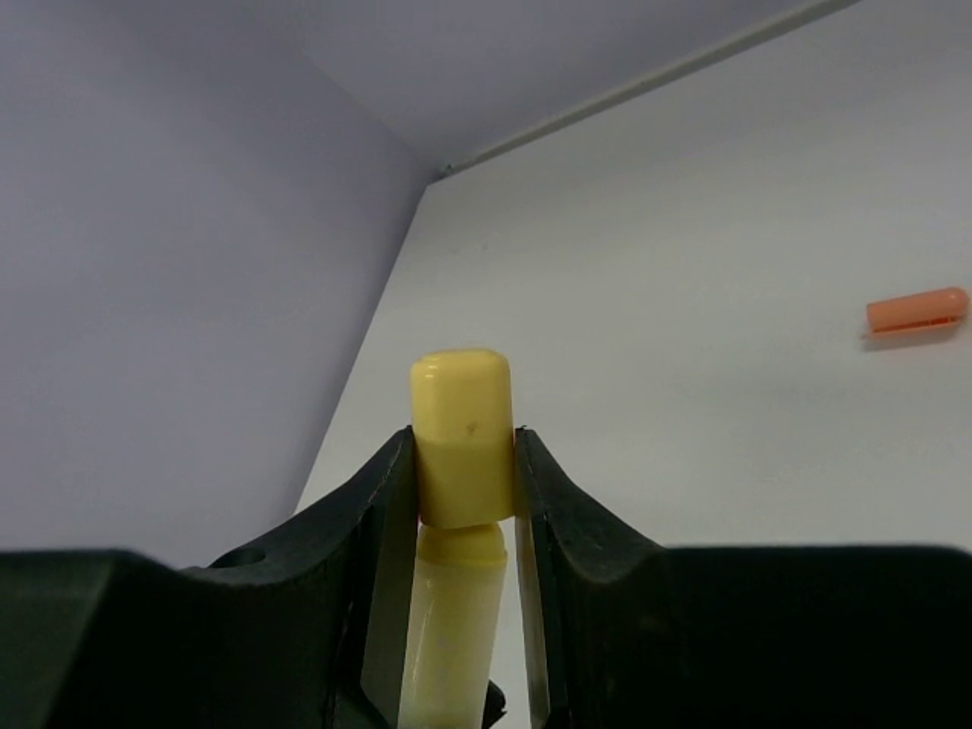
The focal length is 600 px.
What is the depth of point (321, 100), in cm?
72.2
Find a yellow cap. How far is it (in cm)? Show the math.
Position in the image: (462, 416)
Edge pixels: (458, 349), (468, 525)
Size in the image = √((468 − 458)² + (525 − 349)²) = 176 px
Physical size ≈ 4.1 cm
Distance = focal length × physical size ÷ size in the image = 600 × 4.1 ÷ 176 = 14.0 cm
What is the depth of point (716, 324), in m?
0.385
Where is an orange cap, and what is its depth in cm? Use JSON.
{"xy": [916, 312], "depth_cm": 28.5}
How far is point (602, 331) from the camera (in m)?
0.455
